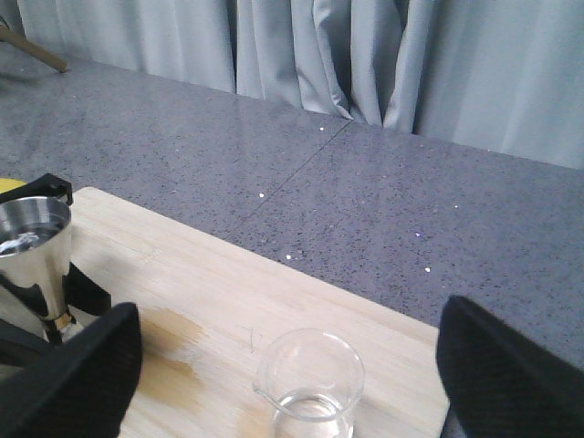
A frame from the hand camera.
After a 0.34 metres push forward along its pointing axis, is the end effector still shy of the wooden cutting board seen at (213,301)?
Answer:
no
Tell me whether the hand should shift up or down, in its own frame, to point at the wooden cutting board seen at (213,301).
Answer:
down
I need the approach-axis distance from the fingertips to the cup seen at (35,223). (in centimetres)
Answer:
11.1 centimetres
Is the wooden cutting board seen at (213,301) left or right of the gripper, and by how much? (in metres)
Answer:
left: 0.058 metres
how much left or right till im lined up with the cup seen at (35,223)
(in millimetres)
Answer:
left: 129 millimetres
